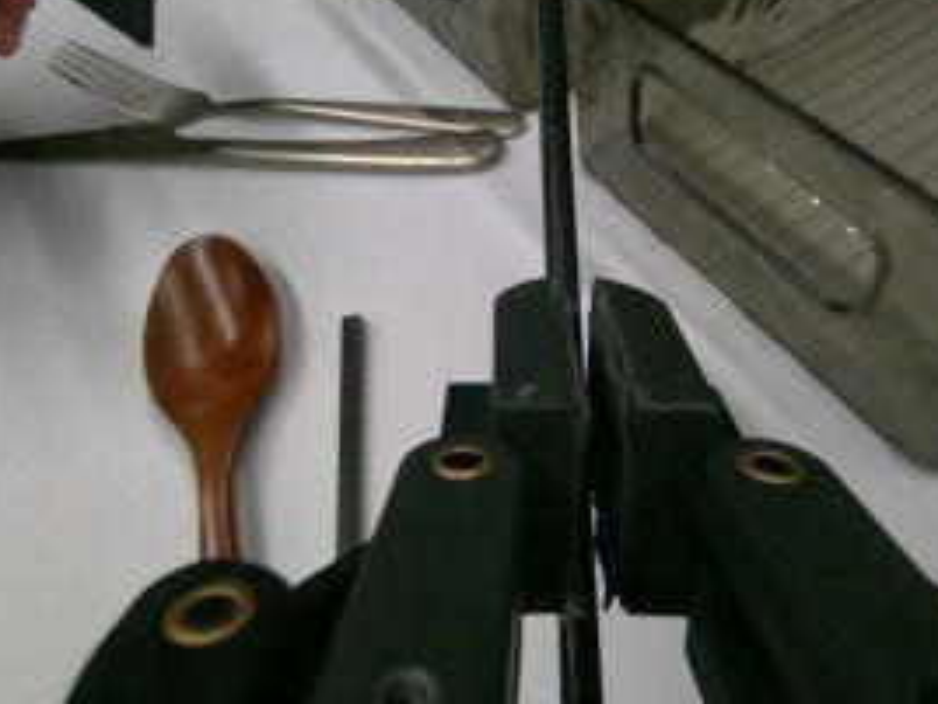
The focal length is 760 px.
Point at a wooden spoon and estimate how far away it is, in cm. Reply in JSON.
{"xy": [211, 309], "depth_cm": 21.8}
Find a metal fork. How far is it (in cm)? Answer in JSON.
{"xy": [159, 103], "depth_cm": 31.3}
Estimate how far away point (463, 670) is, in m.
0.045
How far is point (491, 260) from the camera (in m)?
0.245
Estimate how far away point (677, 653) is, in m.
0.168
